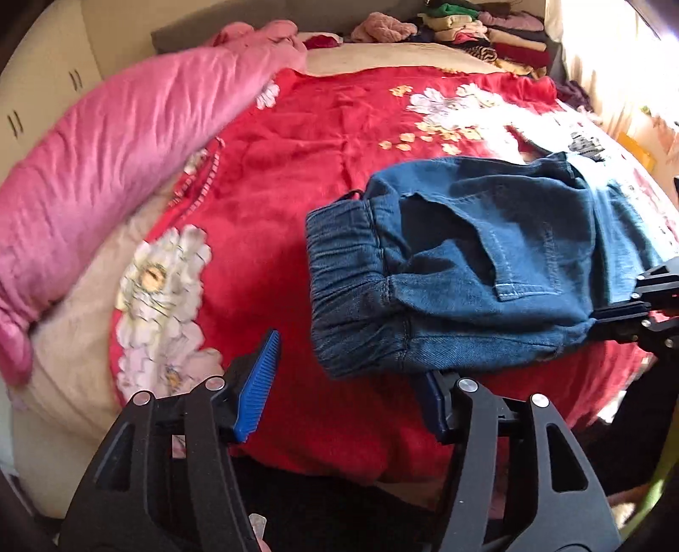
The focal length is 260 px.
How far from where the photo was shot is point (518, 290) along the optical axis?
3.93 inches

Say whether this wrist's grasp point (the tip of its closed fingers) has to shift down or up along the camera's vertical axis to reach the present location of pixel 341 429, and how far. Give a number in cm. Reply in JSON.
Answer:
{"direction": "down", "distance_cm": 5.7}

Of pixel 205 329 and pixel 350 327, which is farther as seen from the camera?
pixel 205 329

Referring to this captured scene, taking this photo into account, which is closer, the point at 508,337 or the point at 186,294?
the point at 508,337

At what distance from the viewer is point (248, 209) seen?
0.228m

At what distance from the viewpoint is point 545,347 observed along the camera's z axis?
8.8 cm

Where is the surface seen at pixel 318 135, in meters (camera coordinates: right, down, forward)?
(-0.027, -0.174, 0.304)

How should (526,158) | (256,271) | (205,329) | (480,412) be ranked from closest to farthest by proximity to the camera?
(480,412) < (205,329) < (256,271) < (526,158)

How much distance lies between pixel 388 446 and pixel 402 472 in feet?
0.096

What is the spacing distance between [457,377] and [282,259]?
0.144 meters

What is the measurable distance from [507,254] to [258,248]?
0.561ft

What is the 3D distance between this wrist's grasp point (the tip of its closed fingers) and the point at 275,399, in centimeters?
5.6

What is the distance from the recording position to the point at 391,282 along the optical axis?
106 mm

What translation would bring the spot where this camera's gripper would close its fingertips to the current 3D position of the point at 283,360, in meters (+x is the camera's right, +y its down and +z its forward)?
(-0.034, 0.020, 0.020)

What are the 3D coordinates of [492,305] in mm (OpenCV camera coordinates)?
(63, 14, 93)

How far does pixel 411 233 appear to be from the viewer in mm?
138

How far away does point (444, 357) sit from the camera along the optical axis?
8.8 cm

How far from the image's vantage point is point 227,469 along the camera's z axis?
0.140 feet

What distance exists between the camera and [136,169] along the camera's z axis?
0.252 meters

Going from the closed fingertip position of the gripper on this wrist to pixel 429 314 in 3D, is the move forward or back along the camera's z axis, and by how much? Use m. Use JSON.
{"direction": "back", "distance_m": 0.035}

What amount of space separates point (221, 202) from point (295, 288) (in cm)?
14.6

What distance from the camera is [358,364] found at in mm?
101

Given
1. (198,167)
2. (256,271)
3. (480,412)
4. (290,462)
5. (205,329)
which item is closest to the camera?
(480,412)

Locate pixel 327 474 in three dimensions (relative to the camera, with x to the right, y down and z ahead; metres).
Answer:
(-0.007, 0.131, 0.130)

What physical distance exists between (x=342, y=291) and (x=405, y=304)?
0.102ft

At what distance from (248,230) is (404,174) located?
132 mm

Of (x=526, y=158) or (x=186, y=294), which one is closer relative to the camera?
(x=186, y=294)
